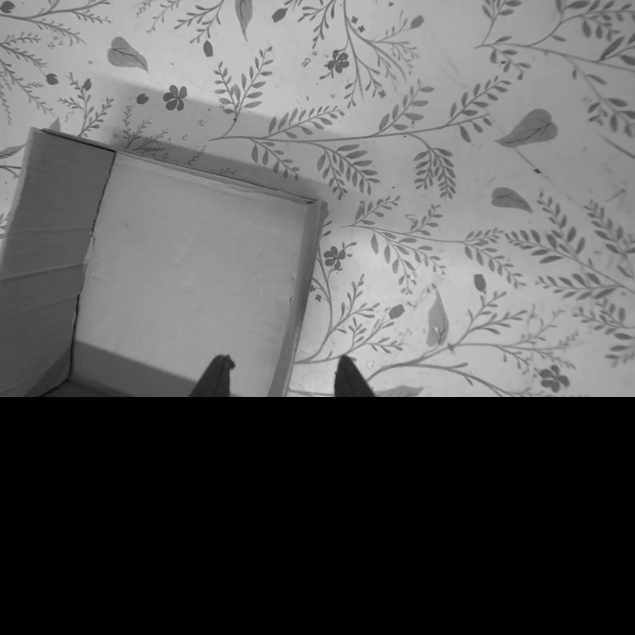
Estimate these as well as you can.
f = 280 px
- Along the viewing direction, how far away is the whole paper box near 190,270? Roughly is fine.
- The distance from the camera to the whole paper box near 190,270 is 17 cm.
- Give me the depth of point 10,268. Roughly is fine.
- In camera coordinates, point 10,268 has a depth of 13 cm.
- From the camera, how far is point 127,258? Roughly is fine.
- Point 127,258 lies at roughly 17 cm from the camera.
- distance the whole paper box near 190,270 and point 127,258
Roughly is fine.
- As the crow flies, the whole paper box near 190,270 to point 127,258 is 4 cm.
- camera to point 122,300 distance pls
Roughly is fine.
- Point 122,300 sits 17 cm from the camera.
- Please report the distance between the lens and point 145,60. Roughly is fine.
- The photo places point 145,60 at a depth of 18 cm.
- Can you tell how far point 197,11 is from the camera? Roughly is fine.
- The distance from the camera to point 197,11 is 18 cm.
